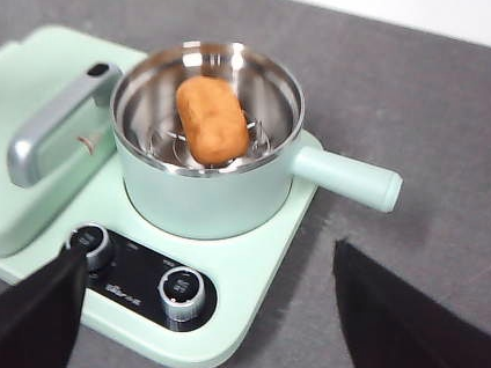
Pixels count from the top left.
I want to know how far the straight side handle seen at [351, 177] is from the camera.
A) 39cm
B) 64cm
A) 39cm
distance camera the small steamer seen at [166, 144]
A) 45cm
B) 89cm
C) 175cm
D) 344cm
A) 45cm
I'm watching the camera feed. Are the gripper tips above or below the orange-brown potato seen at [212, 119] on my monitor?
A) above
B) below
B) below
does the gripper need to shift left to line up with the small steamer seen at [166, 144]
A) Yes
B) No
A) Yes
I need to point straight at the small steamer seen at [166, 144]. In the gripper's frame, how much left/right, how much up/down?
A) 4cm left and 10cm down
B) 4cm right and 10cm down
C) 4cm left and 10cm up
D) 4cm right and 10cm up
A) 4cm left and 10cm down
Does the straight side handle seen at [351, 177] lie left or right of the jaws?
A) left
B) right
B) right
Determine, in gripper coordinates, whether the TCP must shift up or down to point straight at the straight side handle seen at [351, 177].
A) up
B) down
B) down
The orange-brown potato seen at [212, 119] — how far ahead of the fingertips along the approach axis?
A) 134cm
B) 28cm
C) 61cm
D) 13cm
B) 28cm
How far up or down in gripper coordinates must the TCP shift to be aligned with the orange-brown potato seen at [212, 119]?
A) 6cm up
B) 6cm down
B) 6cm down
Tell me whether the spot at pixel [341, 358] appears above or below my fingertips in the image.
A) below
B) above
A) below
